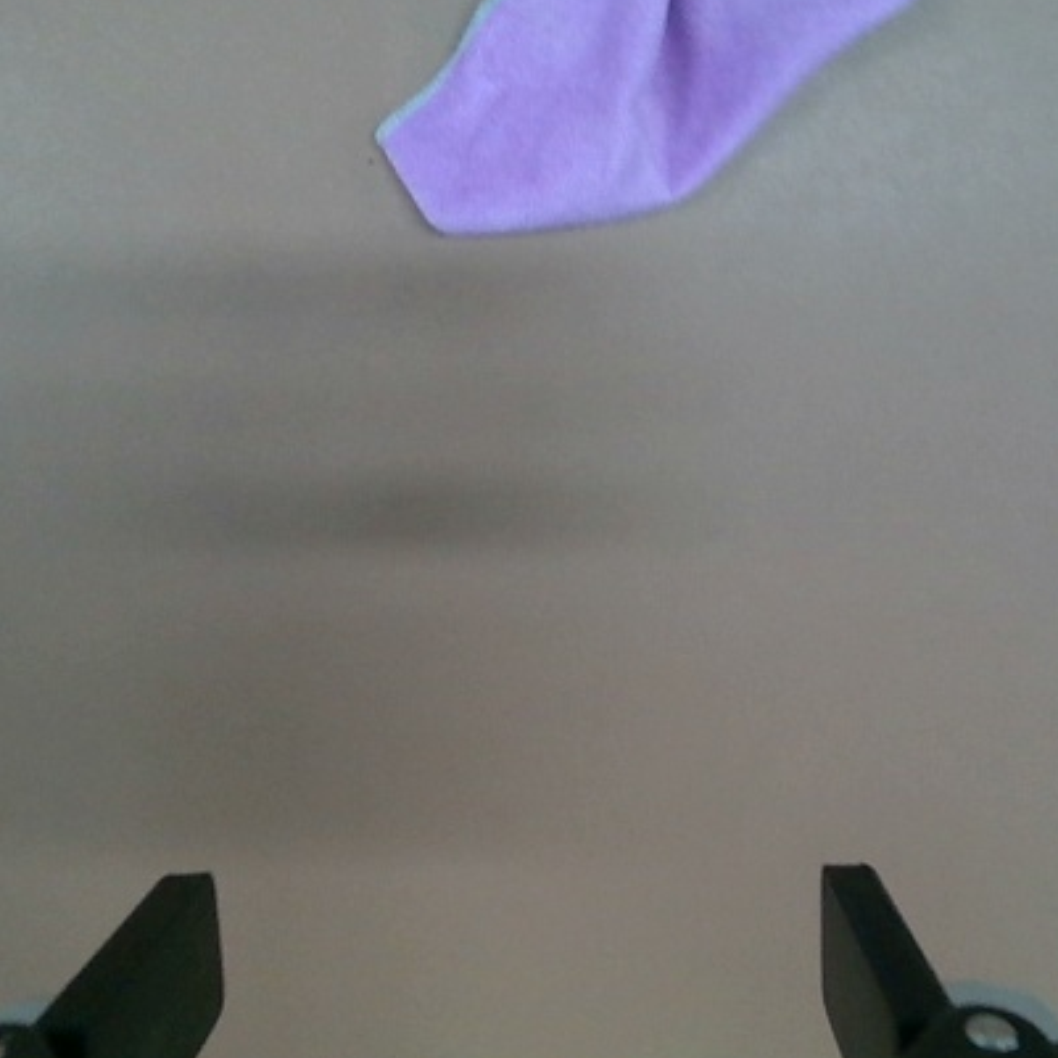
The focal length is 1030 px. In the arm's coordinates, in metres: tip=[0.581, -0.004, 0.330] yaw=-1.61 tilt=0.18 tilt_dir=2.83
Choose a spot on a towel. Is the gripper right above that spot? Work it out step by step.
Towel: pixel (642, 32)
Going straight down, the gripper lands at: (595, 435)
Error right in the picture ≈ 0.021 m
Error up in the picture ≈ 0.170 m
Picture right, in the arm's axes = (cos(yaw), sin(yaw)) = (cos(-1.61), sin(-1.61)) = (-0.039, -0.999)
Picture up, in the arm's axes = (-sin(yaw), cos(yaw)) = (0.999, -0.039)
Move = error right × picture right + error up × picture up = 0.021 × (-0.039, -0.999) + 0.170 × (0.999, -0.039) = (0.169, -0.028) m
Goal = tip + move = (0.581, -0.004) + (0.169, -0.028) = (0.750, -0.032) m
Length of the move = √(0.169² + (-0.028)²) = 0.171 m
Lined up (within 0.02 m)? 0.171 ≥ 0.02, so no
